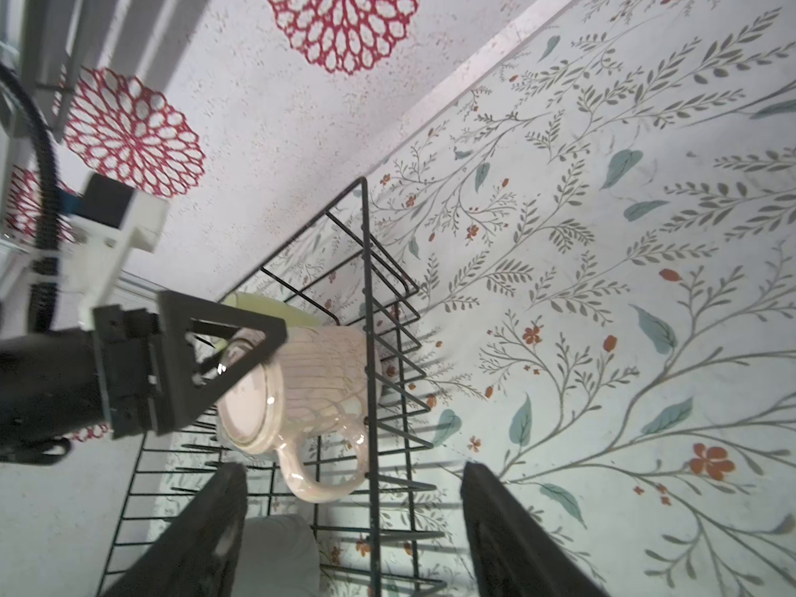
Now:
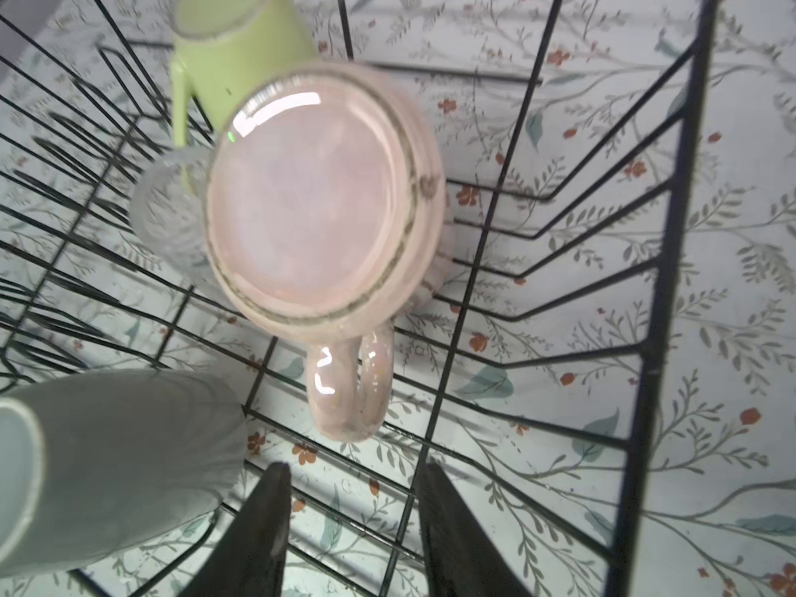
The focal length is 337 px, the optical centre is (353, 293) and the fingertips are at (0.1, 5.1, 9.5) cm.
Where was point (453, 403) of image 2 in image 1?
[431, 453]
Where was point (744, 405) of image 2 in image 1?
[602, 338]
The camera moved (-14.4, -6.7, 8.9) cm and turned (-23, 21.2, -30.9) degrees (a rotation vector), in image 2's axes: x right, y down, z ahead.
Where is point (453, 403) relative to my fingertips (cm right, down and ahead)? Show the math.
In image 1: (431, 453)
Lens distortion: small
With the camera's turn undone = (431, 453) rotated by (23, -21.2, 30.9) degrees = (256, 296)
Parallax in x = 256 - 453 = -197 px
Pixels from centre = 256 - 353 = -97 px
Depth = (focal length · move right - pixels from centre · move ahead) / parallax = (337 · (-14.4) - (-97) · 8.9) / (-197) = (-4852.8 - (-863.3)) / (-197) = -3989.5 / (-197) = 20.3 cm
Right of the camera ≈ 6.0 cm
Down from the camera ≈ 6.2 cm
Offset = (right, down, depth) - fingertips = (6.0, 6.2, 20.3) - (0.1, 5.1, 9.5) = (5.9, 1.1, 10.8) cm
If I closed now, would that point be between the fingertips? no
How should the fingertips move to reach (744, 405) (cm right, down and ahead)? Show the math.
In image 1: (602, 338)
Lens distortion: small
With the camera's turn undone = (602, 338) rotated by (23, -21.2, 30.9) degrees = (431, 281)
Parallax in x = 431 - 744 = -313 px
Pixels from centre = 431 - 353 = 78 px
Depth = (focal length · move right - pixels from centre · move ahead) / parallax = (337 · (-14.4) - 78 · 8.9) / (-313) = (-4852.8 - 694.2) / (-313) = -5547 / (-313) = 17.7 cm
Right of the camera ≈ 20.6 cm
Down from the camera ≈ 5.6 cm
Offset = (right, down, depth) - fingertips = (20.6, 5.6, 17.7) - (0.1, 5.1, 9.5) = (20.5, 0.5, 8.2) cm
If I closed now, would that point be between the fingertips? no
